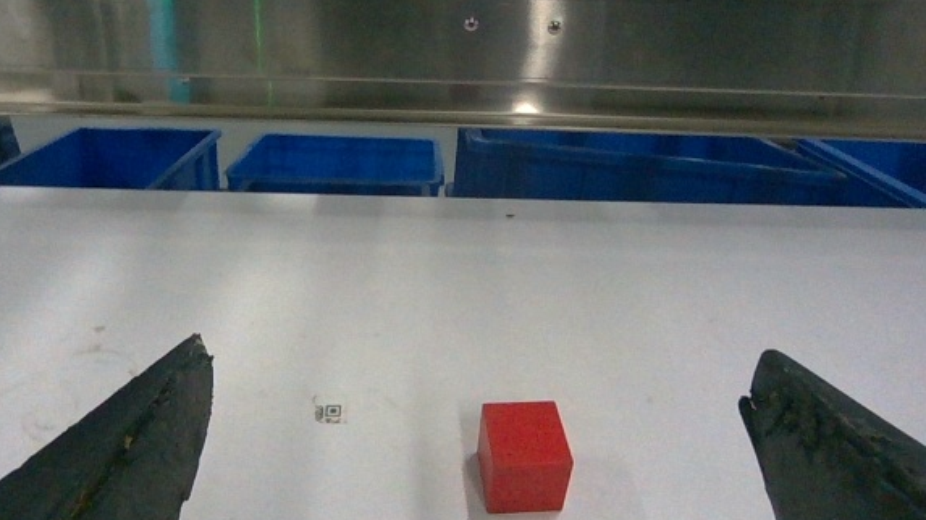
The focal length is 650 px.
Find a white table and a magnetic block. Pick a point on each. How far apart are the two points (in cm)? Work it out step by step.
White table: at (666, 286), depth: about 45.5 cm
Magnetic block: at (522, 456), depth: about 28.3 cm
Offset across the image: about 14.0 cm
Depth offset = 45.5 - 28.3 = 17.2 cm
Total distance = sqrt(offset across the image^2 + depth offset^2) = sqrt(14.0^2 + 17.2^2) = 22.2 cm
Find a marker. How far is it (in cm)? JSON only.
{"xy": [327, 414], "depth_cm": 34.6}
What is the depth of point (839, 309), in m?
0.444
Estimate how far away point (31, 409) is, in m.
0.343
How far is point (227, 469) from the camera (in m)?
0.315
